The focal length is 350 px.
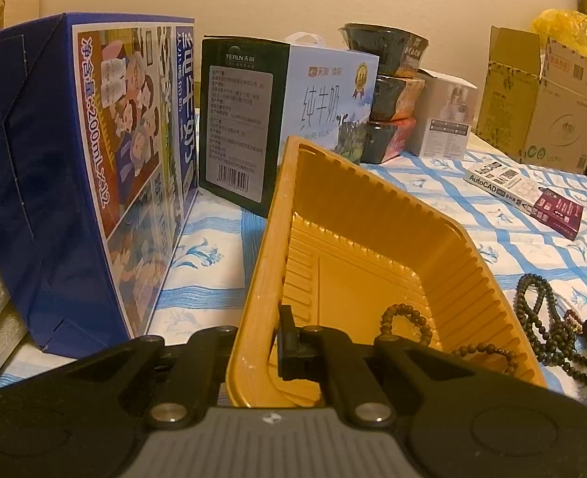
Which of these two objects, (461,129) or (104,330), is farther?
(461,129)

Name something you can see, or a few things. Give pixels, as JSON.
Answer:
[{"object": "yellow tray", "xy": [261, 258]}, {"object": "brown bead string", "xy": [406, 319]}]

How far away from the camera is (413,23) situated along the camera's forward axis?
3.542 feet

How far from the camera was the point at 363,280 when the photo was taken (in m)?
0.300

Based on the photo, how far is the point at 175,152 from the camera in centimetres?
30.6

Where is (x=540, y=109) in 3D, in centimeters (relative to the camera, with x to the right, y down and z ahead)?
(73.3, -36.6, 78.0)

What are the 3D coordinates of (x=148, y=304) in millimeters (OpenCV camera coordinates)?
(-110, 51, 247)

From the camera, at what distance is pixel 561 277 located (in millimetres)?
375

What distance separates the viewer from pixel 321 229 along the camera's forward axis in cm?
33.5

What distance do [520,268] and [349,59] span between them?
358 millimetres

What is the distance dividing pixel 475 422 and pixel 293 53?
13.50 inches

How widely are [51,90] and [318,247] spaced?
0.792 feet

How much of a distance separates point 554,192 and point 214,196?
28.56 inches

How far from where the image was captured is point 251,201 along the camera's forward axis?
410 millimetres

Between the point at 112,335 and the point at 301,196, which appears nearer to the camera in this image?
the point at 112,335

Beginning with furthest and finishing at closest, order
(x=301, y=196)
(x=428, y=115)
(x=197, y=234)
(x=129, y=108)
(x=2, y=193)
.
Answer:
(x=428, y=115) → (x=197, y=234) → (x=301, y=196) → (x=129, y=108) → (x=2, y=193)

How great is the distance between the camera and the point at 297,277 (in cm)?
25.9

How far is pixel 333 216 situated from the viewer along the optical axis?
0.331 m
